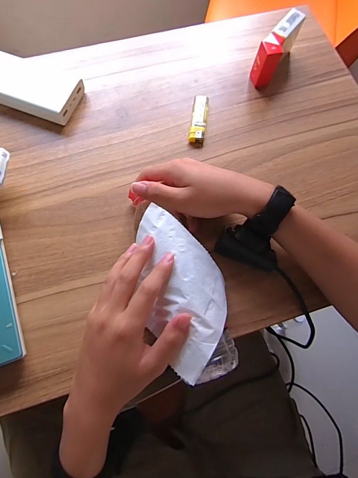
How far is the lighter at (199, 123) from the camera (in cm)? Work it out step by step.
Edges: (202, 95), (195, 145)
Real size ~ 7.3 cm
Size in pixels = sqrt((202 - 195)**2 + (145 - 95)**2) = 50 px
Focal length ~ 300 px
Distance from the camera = focal length * real size / size in pixels = 300 * 7.3 / 50 = 43.8 cm
